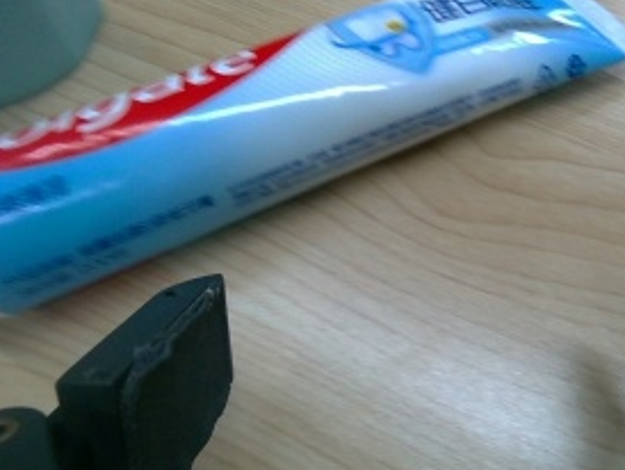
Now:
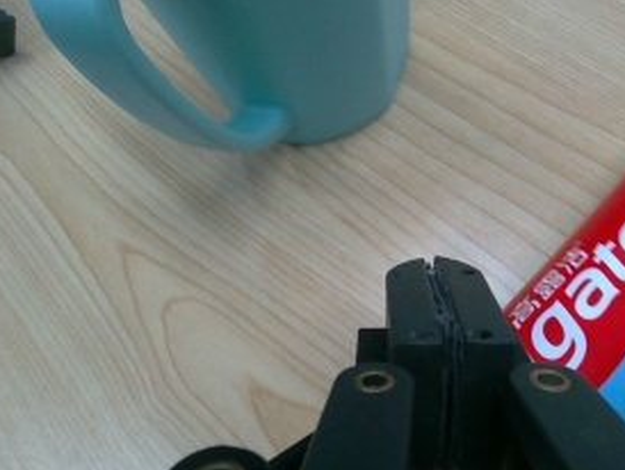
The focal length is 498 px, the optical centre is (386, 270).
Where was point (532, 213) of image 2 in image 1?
hidden
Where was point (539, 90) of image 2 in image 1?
[227, 31]
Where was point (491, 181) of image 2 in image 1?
hidden
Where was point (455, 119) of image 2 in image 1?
[146, 66]
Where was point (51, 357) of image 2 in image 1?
out of view
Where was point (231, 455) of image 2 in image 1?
on the gripper
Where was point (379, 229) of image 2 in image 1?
hidden
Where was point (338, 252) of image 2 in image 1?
hidden
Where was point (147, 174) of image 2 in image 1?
out of view
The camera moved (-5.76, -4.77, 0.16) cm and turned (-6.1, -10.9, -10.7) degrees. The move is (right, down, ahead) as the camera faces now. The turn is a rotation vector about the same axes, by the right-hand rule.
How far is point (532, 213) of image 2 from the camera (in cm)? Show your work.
In image 1: hidden, so can't triangulate
Depth by eye ≈ 15.2 cm
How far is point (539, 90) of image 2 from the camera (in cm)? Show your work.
In image 1: (227, 31)
Lens distortion: small
Without the rotation = (227, 31) rotated by (6.1, 10.9, 10.7) degrees = (372, -46)
Shift in x = 372 - 539 = -167 px
Pixels from centre = 372 - 386 = -14 px
Depth = (focal length · move right - pixels from centre · move ahead) / shift = (498 · (-5.76) - (-14) · 0.16) / (-167) = (-2868.48 - (-2.24)) / (-167) = -2866.24 / (-167) = 17.2 cm
